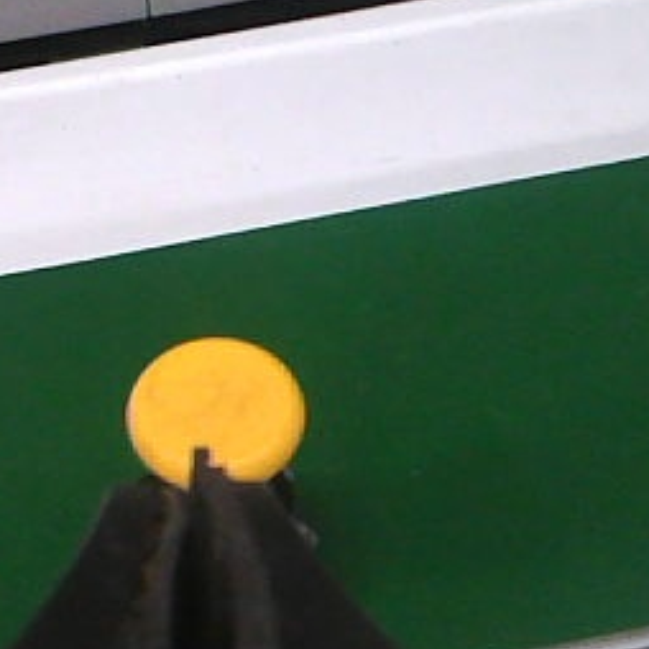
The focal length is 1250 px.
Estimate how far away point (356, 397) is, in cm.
35.2
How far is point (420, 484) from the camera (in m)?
0.34
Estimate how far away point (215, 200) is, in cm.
49.1
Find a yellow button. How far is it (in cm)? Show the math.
Position in the image: (223, 397)
Endpoints: (126, 417), (302, 404)
Apparent span = √((302 - 126)² + (417 - 404)²) = 176 px
Physical span ≈ 4.2 cm
Depth = focal length × physical span / apparent span = 1250 × 4.2 / 176 = 29.8 cm
